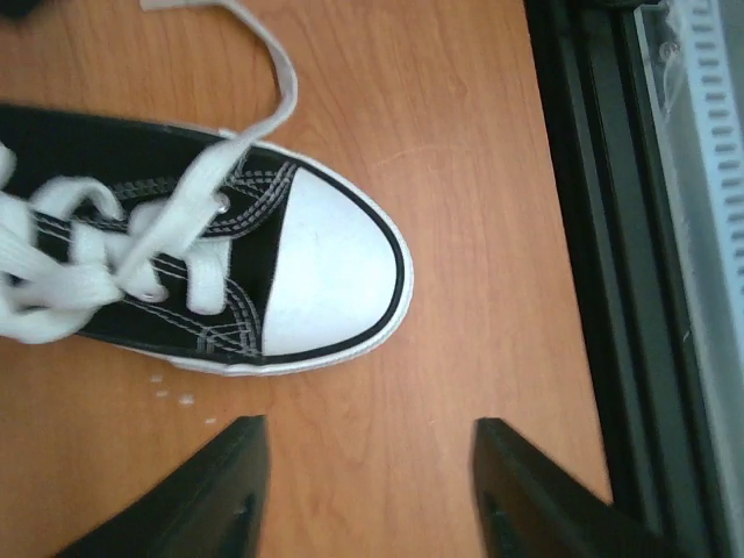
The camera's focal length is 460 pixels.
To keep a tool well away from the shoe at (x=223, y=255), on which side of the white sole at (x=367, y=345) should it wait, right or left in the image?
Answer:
right
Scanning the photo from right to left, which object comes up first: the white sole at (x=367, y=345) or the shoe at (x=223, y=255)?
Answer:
the white sole
